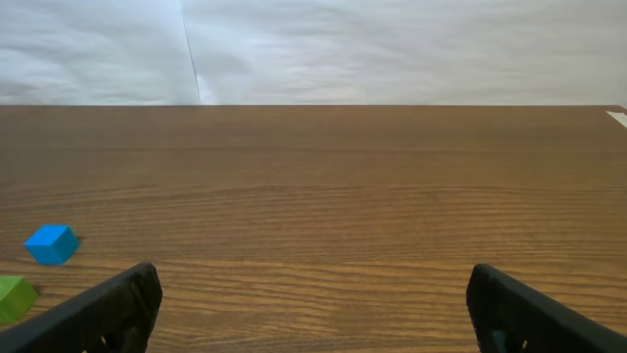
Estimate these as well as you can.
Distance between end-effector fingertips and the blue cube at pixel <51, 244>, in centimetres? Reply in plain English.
Measured from the fingertips, the blue cube at pixel <51, 244> is 31.1 cm away.
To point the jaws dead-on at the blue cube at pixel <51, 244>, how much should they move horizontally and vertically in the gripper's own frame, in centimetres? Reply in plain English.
To line the gripper up with the blue cube at pixel <51, 244> in its own frame, it should move 24.4 cm to the left and 11.8 cm down.
